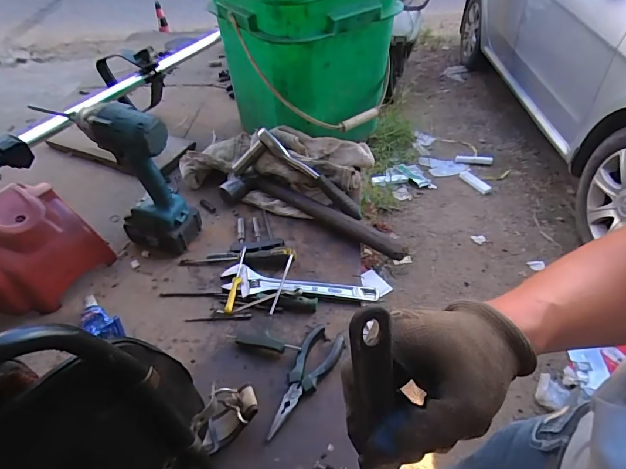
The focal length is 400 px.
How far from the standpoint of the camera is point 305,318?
1.936 ft

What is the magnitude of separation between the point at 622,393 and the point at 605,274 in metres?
0.113

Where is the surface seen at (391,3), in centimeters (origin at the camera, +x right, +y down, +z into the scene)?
(14.5, -42.4, 72.7)

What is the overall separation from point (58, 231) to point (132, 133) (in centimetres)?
20.9

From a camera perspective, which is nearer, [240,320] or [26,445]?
[26,445]

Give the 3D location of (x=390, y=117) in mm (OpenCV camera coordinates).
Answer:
(501, -754, 2556)

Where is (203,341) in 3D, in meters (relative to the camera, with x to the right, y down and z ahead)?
(-0.158, 0.154, 0.569)

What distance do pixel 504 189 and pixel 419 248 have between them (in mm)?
681

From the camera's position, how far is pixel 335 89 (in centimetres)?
77.6

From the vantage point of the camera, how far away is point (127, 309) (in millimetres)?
606

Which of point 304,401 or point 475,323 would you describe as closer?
point 475,323

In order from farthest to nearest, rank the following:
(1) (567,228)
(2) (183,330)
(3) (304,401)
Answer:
(1) (567,228)
(2) (183,330)
(3) (304,401)

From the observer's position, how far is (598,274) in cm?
31.4

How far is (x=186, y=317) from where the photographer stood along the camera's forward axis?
59.9cm

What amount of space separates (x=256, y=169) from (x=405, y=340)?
597mm

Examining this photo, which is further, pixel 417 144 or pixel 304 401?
pixel 417 144

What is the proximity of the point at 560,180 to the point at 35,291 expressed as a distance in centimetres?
236.3

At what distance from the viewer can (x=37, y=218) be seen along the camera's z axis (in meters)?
0.593

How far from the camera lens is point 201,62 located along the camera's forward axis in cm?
122.7

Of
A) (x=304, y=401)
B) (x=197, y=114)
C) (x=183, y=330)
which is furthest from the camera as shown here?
(x=197, y=114)

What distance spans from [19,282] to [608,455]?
2.299 feet

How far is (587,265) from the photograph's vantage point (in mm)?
327

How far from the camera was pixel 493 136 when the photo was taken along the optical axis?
8.356 feet
